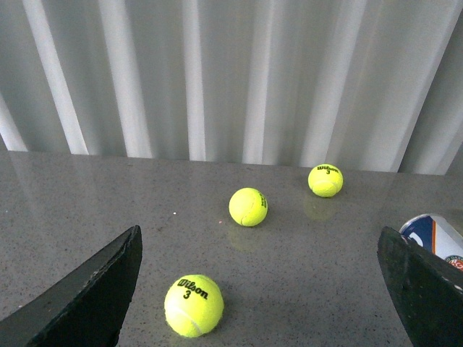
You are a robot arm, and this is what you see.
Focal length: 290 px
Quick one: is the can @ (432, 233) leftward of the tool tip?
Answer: Nope
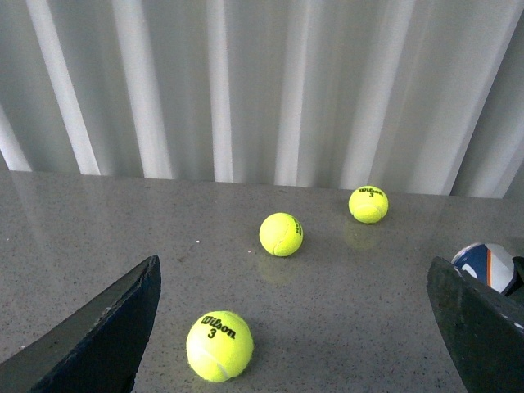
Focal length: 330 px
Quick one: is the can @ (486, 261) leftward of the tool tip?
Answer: Nope
